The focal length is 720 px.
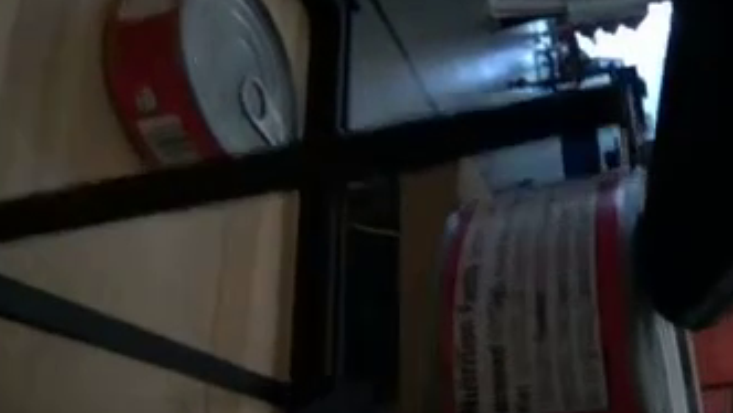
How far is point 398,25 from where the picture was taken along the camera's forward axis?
127.65 inches

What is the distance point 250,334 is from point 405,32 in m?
3.072

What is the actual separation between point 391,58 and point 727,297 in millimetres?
3194

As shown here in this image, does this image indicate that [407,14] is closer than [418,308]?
No

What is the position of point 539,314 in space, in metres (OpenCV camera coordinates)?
(0.024, 0.015, 0.096)

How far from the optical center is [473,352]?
9.7 centimetres

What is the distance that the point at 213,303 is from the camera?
31.5 cm

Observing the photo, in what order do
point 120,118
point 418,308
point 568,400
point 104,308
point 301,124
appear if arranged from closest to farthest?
point 568,400
point 418,308
point 104,308
point 120,118
point 301,124

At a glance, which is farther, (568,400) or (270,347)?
(270,347)

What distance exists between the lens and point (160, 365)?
0.904ft

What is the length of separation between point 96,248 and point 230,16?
0.106 m

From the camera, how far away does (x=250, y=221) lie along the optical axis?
356 millimetres

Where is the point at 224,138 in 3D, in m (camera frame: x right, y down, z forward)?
(-0.051, -0.025, 0.284)

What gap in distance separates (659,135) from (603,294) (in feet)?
0.079

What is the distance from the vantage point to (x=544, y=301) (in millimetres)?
97

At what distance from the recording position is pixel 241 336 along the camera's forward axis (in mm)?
331

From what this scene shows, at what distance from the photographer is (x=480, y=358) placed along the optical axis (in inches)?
3.79

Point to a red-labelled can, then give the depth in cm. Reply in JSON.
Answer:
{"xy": [570, 411], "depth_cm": 8.8}
